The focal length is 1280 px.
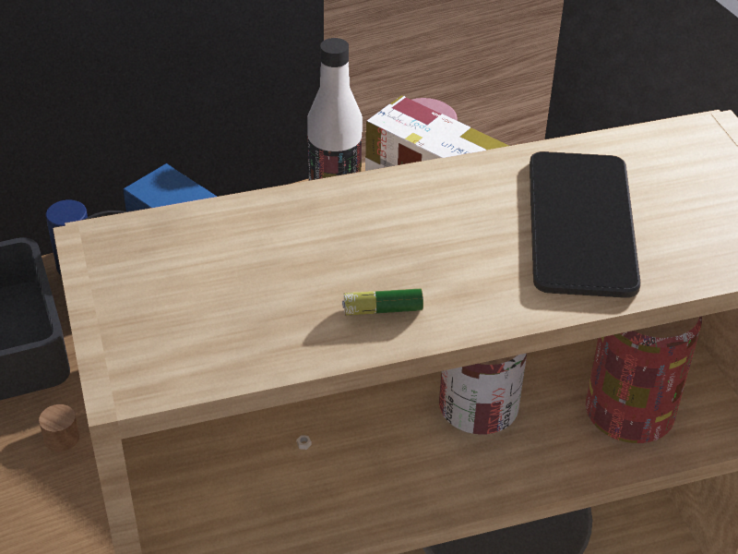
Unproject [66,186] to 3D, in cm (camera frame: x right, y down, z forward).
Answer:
(-41.4, -12.3, 174.6)

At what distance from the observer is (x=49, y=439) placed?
1221 mm

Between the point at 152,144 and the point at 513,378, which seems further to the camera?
the point at 152,144

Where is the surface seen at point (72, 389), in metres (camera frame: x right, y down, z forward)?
(-0.300, 0.113, 1.290)

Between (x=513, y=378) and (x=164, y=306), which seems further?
(x=513, y=378)

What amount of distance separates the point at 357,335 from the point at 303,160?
1133 millimetres

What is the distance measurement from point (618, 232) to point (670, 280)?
0.161 ft

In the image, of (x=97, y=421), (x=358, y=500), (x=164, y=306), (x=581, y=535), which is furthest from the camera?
(x=581, y=535)

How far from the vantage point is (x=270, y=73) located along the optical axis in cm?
177.9

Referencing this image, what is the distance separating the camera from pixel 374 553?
3.014 feet

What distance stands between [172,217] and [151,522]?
22.4 centimetres

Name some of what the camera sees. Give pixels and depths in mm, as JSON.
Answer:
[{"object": "jar", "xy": [641, 379], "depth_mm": 929}, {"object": "bottle", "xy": [334, 117], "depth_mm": 1371}, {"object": "phone", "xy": [582, 225], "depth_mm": 869}, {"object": "battery", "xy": [383, 301], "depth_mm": 806}]

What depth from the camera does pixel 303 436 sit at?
97.8 centimetres

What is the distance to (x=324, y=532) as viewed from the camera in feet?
3.019

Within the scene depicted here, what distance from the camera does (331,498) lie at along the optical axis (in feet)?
3.092

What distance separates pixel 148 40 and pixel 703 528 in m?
0.948

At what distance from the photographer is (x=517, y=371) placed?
3.108ft

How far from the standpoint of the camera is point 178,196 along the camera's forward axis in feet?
4.502
